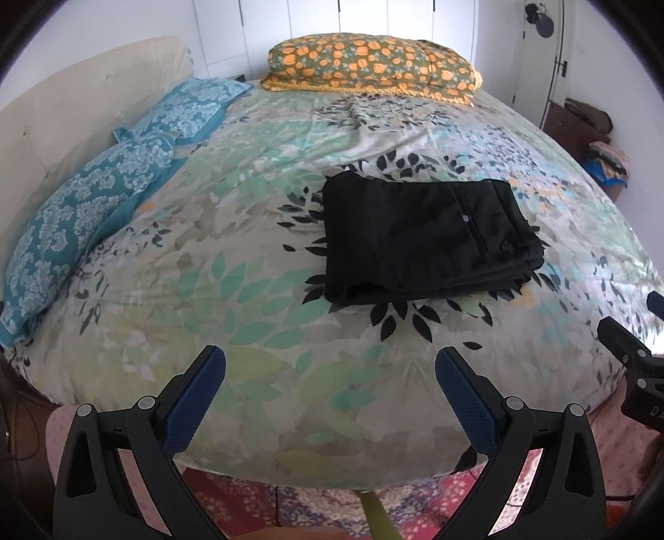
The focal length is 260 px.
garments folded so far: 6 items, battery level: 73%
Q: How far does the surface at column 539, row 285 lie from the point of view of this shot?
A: Approximately 288 mm.
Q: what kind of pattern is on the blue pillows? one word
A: floral
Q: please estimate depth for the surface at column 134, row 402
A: Approximately 223 mm.
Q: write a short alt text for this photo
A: A robot gripper reaches toward a bed with a folded black garment and patterned pillows on it.
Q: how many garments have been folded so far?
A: 6 items
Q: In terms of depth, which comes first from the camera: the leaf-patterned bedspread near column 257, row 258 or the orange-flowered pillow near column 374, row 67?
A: The leaf-patterned bedspread.
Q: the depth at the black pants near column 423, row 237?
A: Approximately 306 mm.
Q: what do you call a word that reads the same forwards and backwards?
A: a palindrome
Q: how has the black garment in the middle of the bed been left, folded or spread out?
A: folded up
